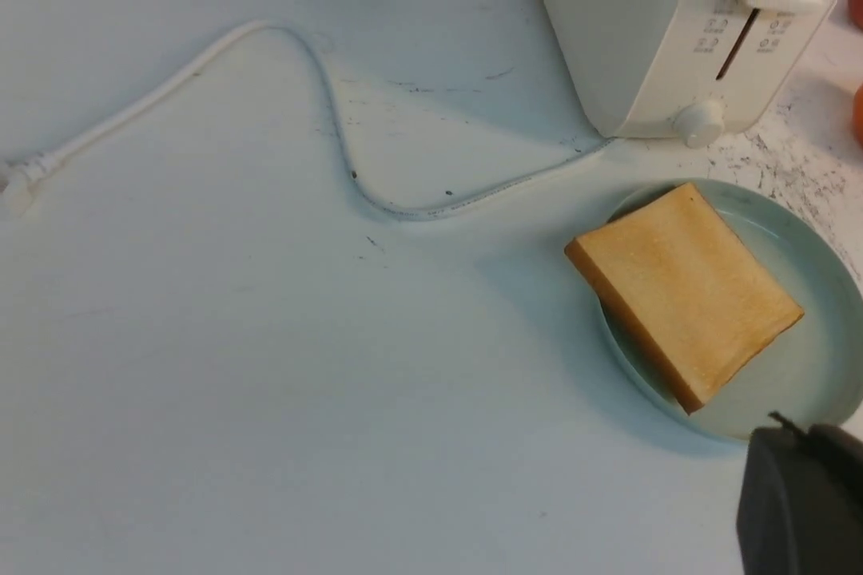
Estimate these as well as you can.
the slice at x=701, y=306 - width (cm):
11.0
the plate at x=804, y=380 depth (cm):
44.8
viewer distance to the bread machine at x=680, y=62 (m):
0.436
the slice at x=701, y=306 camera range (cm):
42.3
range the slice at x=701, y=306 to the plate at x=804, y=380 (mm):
87
